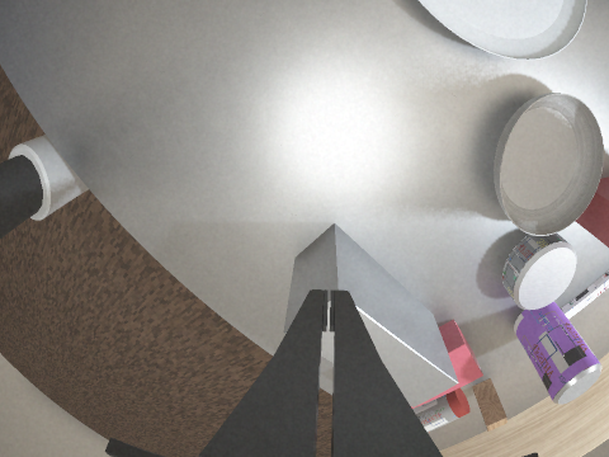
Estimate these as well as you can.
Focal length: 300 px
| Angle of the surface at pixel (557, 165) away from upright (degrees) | 90° |
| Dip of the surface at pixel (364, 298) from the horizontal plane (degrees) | 90° |
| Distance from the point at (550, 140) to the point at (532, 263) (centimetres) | 11 cm |
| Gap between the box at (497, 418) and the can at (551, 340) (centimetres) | 10 cm |
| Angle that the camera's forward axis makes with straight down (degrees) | 27° |
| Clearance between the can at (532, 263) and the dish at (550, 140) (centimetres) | 1 cm |
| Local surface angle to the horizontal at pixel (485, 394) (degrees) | 90° |
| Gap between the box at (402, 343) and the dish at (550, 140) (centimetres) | 12 cm |
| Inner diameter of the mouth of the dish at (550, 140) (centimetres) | 13 cm |
